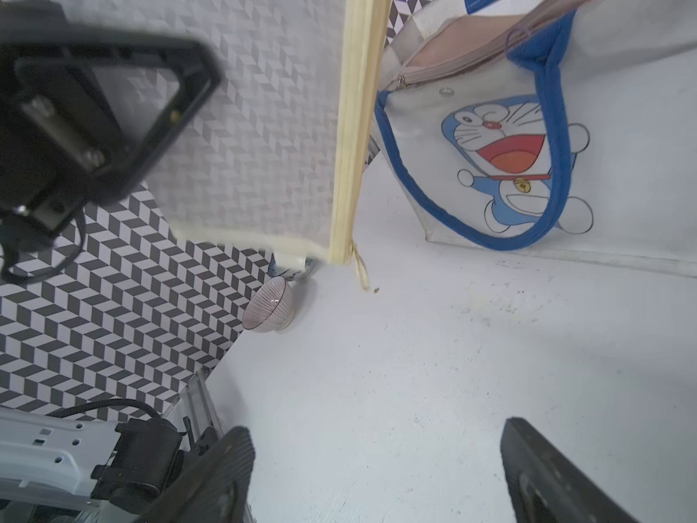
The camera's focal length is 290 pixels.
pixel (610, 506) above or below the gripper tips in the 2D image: Below.
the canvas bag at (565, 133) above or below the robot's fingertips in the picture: Above.
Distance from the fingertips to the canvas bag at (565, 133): 8.5 in.
